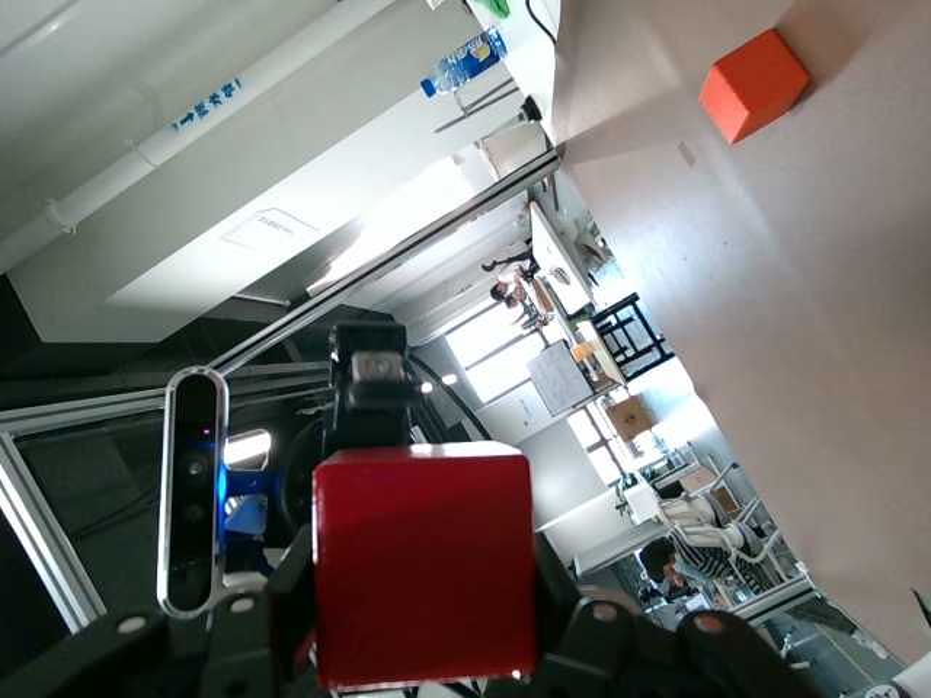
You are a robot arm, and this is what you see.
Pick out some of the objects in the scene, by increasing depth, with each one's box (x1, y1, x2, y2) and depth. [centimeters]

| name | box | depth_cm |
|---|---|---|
| plastic water bottle | [420, 29, 506, 97] | 125.8 |
| white pipe | [0, 0, 396, 273] | 227.2 |

